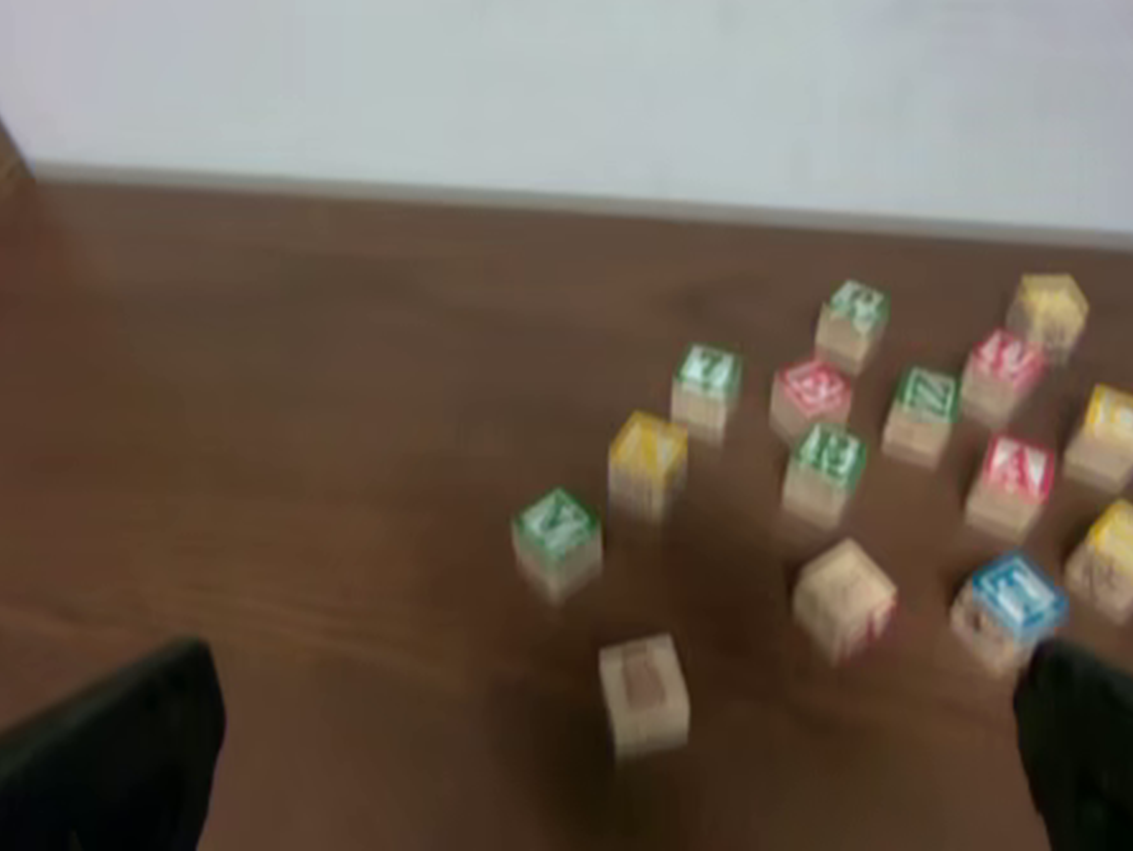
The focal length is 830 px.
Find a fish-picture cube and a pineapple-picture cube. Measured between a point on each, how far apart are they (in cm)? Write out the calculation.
Fish-picture cube: pixel (1009, 607), depth ≈ 34.0 cm
Pineapple-picture cube: pixel (851, 324), depth ≈ 45.9 cm
Difference across the image ≈ 13.0 cm
Depth difference = 45.9 − 34.0 = 11.9 cm
Distance = √(difference across the image² + depth difference²) = √(13.0² + 11.9²) = 17.6 cm
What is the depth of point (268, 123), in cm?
57.8
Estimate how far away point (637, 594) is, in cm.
38.1
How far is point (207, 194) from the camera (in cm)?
59.8
